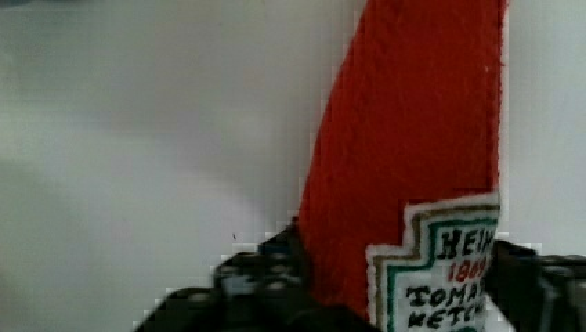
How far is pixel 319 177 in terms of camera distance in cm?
15.7

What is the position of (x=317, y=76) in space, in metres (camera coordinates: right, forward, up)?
(0.007, 0.176, 0.035)

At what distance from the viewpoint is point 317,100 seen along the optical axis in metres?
0.176

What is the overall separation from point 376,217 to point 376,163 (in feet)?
0.061

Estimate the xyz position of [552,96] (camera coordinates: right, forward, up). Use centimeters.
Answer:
(10.5, 17.9, 2.7)

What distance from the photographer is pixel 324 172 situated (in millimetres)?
156

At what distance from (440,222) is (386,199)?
0.019 metres

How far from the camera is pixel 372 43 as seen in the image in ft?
0.502

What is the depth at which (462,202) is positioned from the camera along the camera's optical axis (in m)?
0.142

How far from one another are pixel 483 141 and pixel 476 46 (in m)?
0.033

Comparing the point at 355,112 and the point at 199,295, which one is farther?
the point at 355,112

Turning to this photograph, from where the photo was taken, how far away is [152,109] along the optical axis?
174 millimetres

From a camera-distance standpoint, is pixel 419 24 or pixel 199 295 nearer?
pixel 199 295

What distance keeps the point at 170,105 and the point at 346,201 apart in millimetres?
82

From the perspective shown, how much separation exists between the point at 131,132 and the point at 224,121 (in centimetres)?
3.7

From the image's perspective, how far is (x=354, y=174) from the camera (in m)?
0.150

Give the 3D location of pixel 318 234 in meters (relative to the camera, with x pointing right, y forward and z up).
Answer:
(0.007, 0.153, -0.026)

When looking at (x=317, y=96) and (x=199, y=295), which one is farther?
(x=317, y=96)

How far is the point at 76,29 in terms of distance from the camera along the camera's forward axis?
0.172 meters

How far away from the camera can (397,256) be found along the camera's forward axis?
142 millimetres

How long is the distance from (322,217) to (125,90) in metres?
0.095
